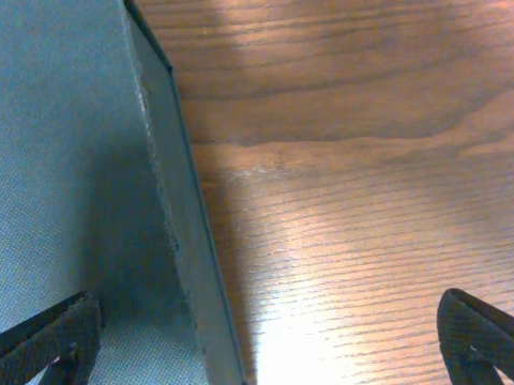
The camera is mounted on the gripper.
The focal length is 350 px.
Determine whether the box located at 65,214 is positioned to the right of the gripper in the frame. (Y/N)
N.
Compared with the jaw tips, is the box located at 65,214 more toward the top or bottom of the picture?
Top.
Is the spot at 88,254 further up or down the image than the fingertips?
Up.
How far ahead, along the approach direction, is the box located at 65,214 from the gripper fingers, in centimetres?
Approx. 3.1 cm.
